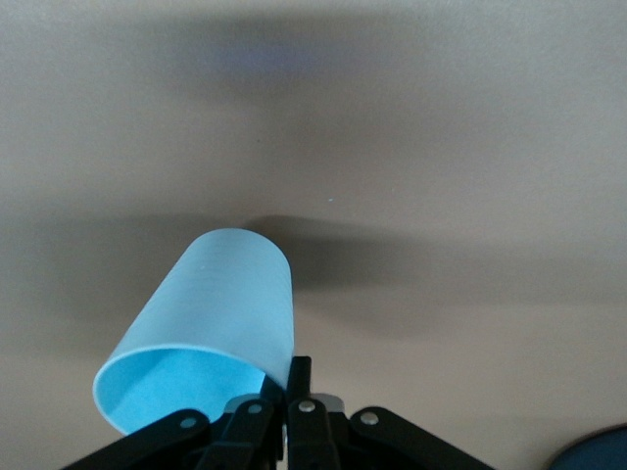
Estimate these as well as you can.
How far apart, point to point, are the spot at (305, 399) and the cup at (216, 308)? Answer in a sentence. They're about 4.8cm apart.
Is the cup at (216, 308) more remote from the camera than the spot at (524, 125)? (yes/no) no
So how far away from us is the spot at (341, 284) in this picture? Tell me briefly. Somewhere near 22.3cm.
